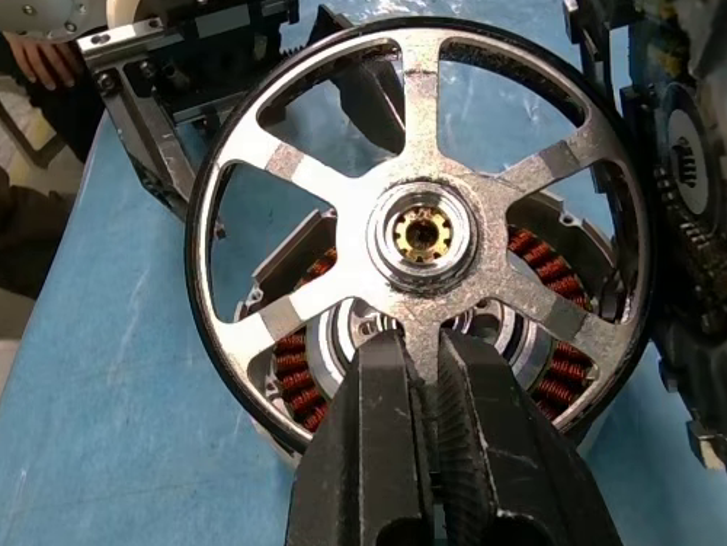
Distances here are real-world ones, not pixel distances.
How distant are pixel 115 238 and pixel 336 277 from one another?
168 millimetres

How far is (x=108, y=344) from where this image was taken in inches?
7.70

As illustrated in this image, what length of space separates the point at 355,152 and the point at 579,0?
13.4 cm

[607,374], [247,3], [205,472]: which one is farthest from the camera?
[247,3]

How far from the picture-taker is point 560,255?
0.477 ft

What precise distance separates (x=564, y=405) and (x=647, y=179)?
0.130 ft

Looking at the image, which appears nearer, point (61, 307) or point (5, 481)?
point (5, 481)

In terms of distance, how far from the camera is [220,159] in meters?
0.10

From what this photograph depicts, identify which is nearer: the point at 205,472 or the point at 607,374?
the point at 607,374

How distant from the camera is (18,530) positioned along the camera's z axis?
15.7cm

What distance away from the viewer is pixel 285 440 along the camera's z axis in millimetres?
98

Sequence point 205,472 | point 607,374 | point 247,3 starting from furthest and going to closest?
point 247,3 → point 205,472 → point 607,374

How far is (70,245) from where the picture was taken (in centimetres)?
23.6

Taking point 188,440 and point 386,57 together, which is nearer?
point 386,57

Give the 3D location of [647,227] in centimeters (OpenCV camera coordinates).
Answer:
(4.6, -0.7, 9.3)

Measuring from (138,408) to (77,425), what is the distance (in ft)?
0.07

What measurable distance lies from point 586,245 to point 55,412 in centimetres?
16.8

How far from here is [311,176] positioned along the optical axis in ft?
0.32

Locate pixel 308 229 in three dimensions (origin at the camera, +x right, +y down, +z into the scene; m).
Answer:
(-0.013, -0.011, 0.144)

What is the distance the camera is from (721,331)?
0.08m

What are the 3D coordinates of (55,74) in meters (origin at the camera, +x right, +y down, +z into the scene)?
(-0.471, -0.304, 0.876)

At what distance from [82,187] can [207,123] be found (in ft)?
0.27

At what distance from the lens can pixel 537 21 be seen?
0.897 feet
